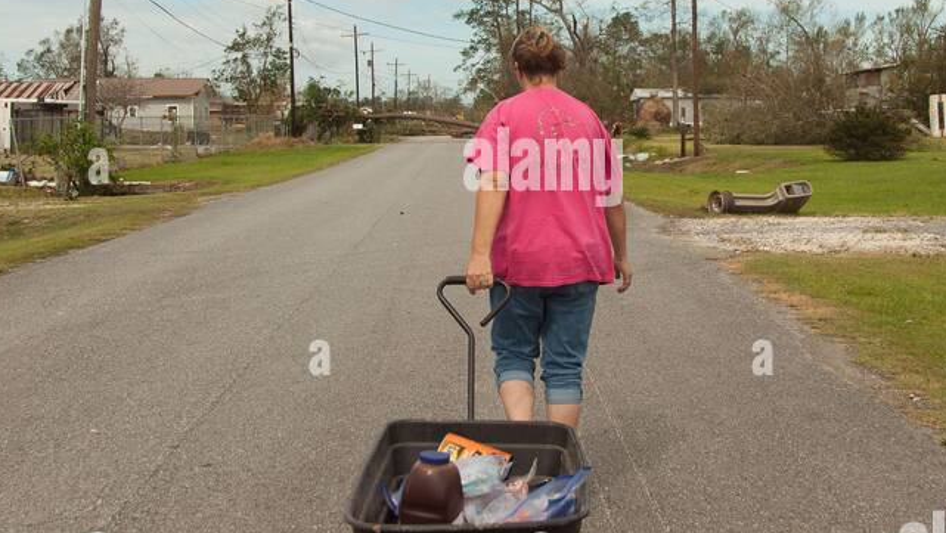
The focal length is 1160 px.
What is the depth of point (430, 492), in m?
3.340
